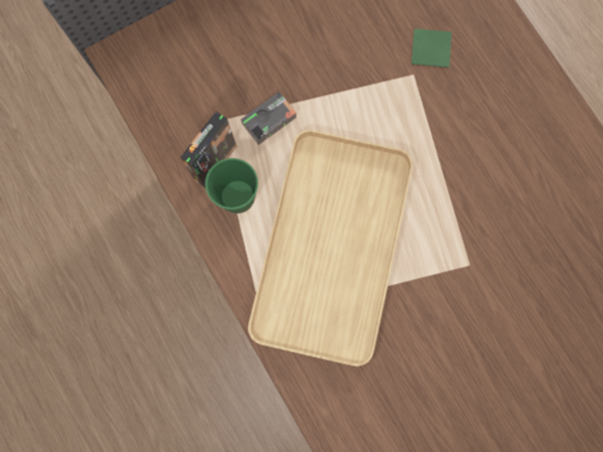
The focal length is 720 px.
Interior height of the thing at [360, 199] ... 0.023 meters
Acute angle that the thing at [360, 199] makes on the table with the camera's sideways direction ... 77°
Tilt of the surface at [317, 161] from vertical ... 90°
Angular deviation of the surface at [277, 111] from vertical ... 90°
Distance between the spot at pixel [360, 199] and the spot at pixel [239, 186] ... 0.204 meters
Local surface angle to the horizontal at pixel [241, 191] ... 0°
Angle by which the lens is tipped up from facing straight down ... 12°
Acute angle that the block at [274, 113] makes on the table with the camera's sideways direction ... 37°
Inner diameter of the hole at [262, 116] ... 0.024 meters
